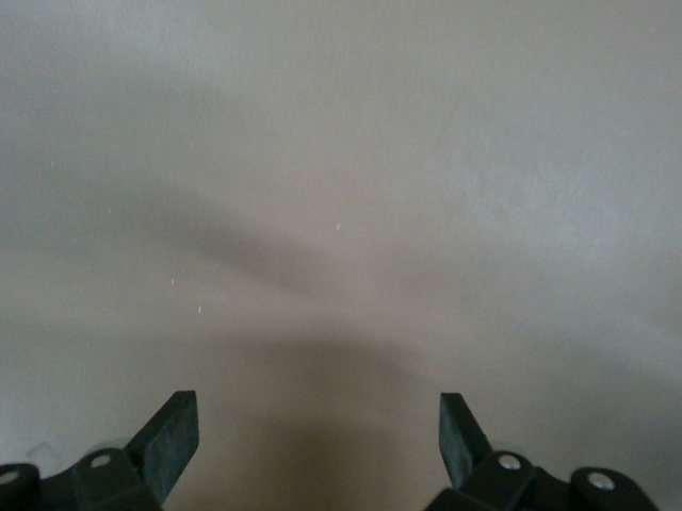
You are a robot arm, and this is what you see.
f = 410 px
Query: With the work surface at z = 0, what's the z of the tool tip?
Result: The drop is 12.1 cm.
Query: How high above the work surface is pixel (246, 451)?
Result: Its height is 0.0 cm.
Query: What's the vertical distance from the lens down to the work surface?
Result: It's 26.3 cm up.
